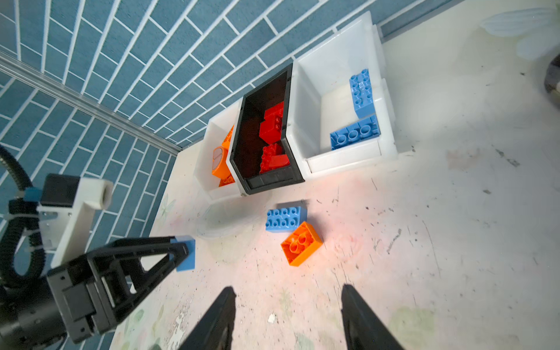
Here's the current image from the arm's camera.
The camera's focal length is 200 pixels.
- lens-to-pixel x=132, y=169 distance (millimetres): 687
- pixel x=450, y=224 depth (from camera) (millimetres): 193
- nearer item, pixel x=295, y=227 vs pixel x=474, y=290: pixel x=474, y=290
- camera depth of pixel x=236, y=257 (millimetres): 359
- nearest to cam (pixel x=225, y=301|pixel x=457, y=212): pixel x=225, y=301
